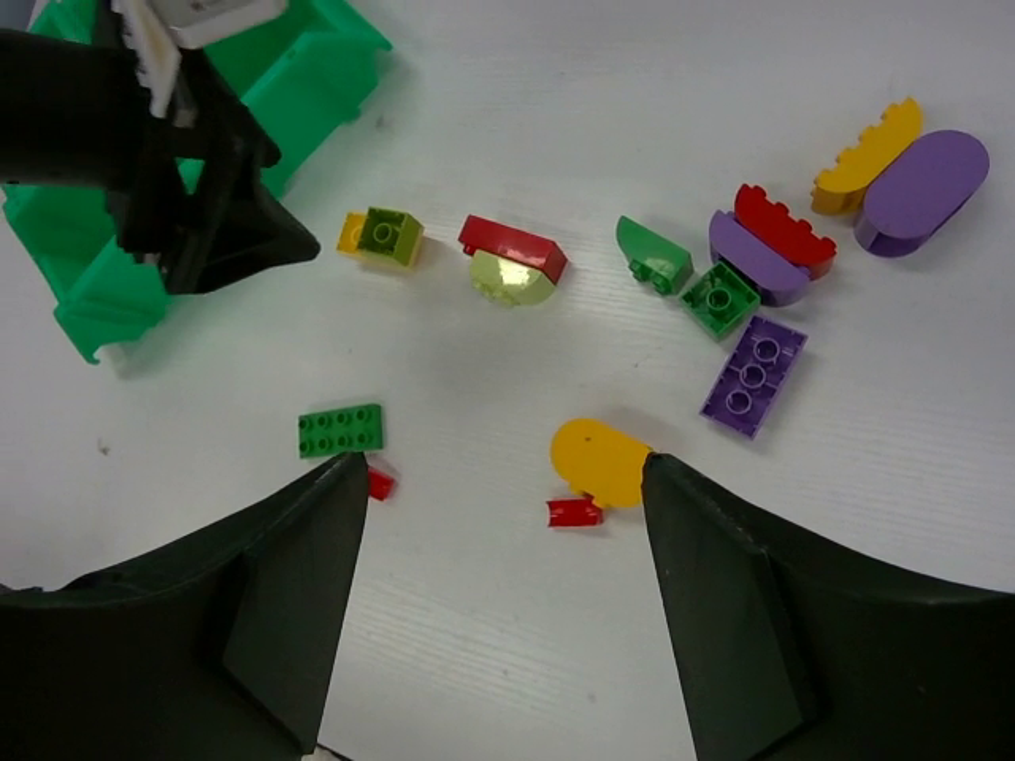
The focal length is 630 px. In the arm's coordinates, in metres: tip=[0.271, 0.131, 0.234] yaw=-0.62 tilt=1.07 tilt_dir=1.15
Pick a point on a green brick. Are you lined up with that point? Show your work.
Green brick: pixel (351, 428)
Going straight down, the gripper lands at: (643, 480)
Offset right in the picture ≈ -0.196 m
Offset up in the picture ≈ 0.037 m
Picture right, in the arm's axes = (cos(yaw), sin(yaw)) = (cos(-0.62), sin(-0.62)) = (0.814, -0.581)
Picture up, in the arm's axes = (-sin(yaw), cos(yaw)) = (0.581, 0.814)
Move = offset right × picture right + offset up × picture up = -0.196 × (0.814, -0.581) + 0.037 × (0.581, 0.814) = (-0.138, 0.144) m
Goal = tip + move = (0.271, 0.131) + (-0.138, 0.144) = (0.133, 0.275) m
Distance to move = √((-0.138)² + 0.144²) = 0.199 m
Lined up (within 0.02 m)? 0.199 ≥ 0.02, so no
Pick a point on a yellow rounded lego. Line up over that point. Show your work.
Yellow rounded lego: pixel (597, 458)
Going straight down, the gripper lands at: (643, 480)
Offset right in the picture ≈ -0.020 m
Offset up in the picture ≈ 0.013 m
Picture right, in the arm's axes = (cos(yaw), sin(yaw)) = (cos(-0.62), sin(-0.62)) = (0.814, -0.581)
Picture up, in the arm's axes = (-sin(yaw), cos(yaw)) = (0.581, 0.814)
Move = offset right × picture right + offset up × picture up = -0.020 × (0.814, -0.581) + 0.013 × (0.581, 0.814) = (-0.009, 0.022) m
Goal = tip + move = (0.271, 0.131) + (-0.009, 0.022) = (0.262, 0.153) m
Distance to move = √((-0.009)² + 0.022²) = 0.024 m
Lined up already (within 0.02 m)? 0.024 ≥ 0.02, so no
